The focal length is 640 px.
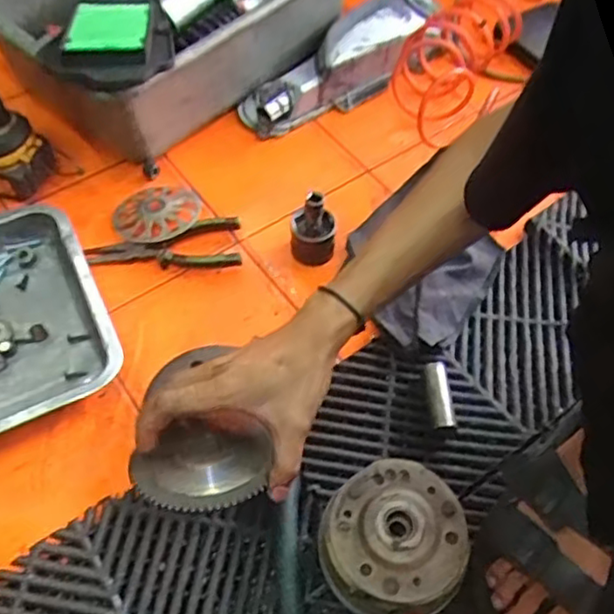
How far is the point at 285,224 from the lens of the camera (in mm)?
762

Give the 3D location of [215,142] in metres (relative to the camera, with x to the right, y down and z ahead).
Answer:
(-0.119, -0.213, 0.838)

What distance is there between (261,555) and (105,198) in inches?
18.39

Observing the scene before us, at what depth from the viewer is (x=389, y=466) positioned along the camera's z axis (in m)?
0.547

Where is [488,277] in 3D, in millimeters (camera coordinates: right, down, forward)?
(203, -33, 714)

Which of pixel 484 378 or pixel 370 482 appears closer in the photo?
pixel 370 482

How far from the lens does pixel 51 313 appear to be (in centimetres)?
70.5

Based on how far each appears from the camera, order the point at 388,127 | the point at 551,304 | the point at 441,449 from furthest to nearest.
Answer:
the point at 388,127, the point at 551,304, the point at 441,449

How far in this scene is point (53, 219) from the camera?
707 mm

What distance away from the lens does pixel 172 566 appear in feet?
1.867

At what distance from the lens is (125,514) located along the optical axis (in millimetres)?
581

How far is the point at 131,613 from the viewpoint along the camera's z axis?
0.544 m

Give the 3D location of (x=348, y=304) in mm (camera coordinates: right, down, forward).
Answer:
(32, -2, 485)

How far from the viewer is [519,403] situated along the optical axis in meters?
0.654

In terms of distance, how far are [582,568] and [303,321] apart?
30.9cm

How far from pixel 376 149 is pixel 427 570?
0.588m

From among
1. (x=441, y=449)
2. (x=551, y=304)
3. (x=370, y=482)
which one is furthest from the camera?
(x=551, y=304)

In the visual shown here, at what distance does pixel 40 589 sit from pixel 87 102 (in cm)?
45.9

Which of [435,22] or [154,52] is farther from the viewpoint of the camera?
[435,22]

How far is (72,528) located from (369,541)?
26.5 cm

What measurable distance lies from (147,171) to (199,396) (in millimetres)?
416

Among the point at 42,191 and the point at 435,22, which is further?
the point at 435,22

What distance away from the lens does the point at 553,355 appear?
0.685 meters
